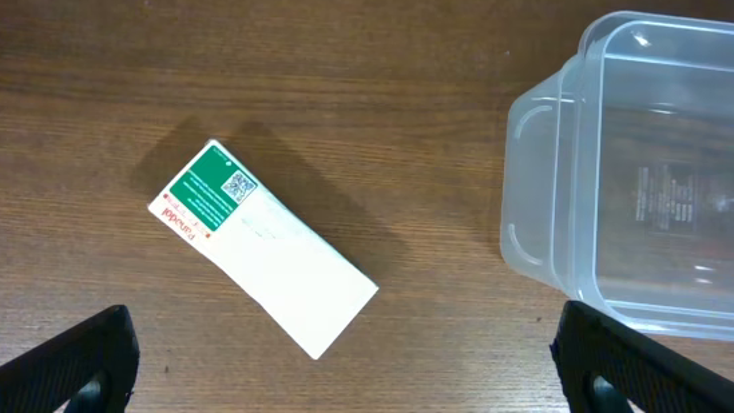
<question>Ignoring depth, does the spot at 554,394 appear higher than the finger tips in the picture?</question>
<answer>no</answer>
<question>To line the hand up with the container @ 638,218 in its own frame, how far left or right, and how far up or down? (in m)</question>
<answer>0.186 right, 0.076 down</answer>
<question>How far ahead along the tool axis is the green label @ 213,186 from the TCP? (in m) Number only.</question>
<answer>0.132</answer>
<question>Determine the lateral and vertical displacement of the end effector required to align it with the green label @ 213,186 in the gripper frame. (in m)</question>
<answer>0.072 left, 0.035 down</answer>
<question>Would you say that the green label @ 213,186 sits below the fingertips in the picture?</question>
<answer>no</answer>
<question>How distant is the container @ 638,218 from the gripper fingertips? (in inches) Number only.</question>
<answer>10.3</answer>
